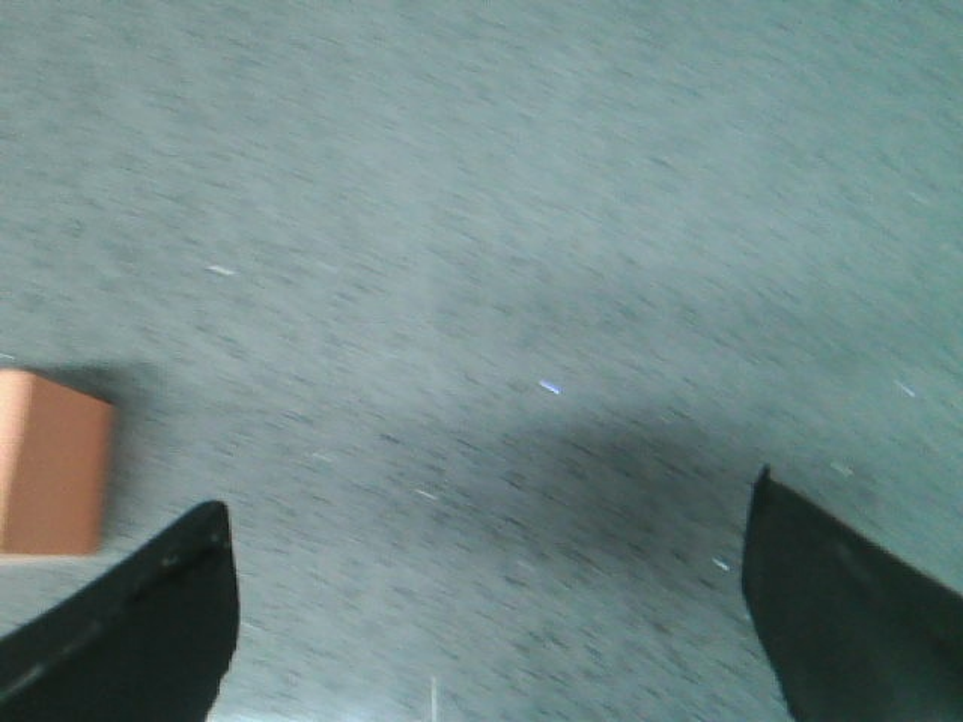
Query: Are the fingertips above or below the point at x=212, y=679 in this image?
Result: Above.
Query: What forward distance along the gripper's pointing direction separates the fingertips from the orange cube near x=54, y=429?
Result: About 131 mm.
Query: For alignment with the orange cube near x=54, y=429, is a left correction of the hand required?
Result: Yes
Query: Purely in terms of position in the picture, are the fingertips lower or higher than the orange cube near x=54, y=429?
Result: Lower.
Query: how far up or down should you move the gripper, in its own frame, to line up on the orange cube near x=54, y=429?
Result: Down: 47 mm.
